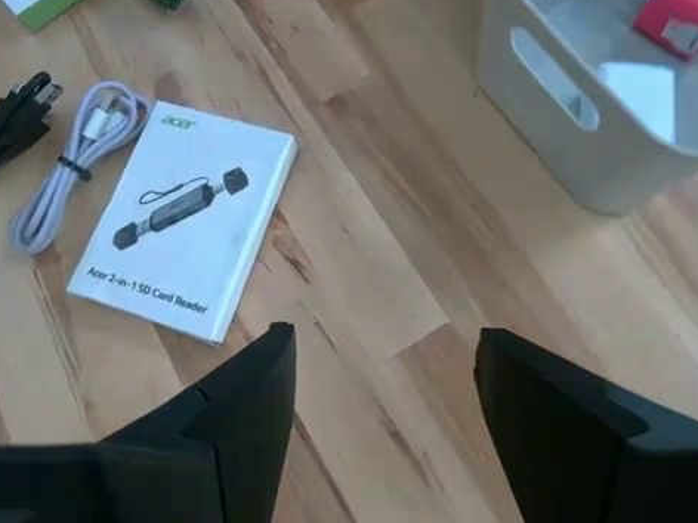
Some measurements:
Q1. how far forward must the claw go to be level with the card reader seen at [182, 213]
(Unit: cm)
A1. Approximately 14.7 centimetres

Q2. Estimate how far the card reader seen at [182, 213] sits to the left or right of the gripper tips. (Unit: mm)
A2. 96 millimetres left

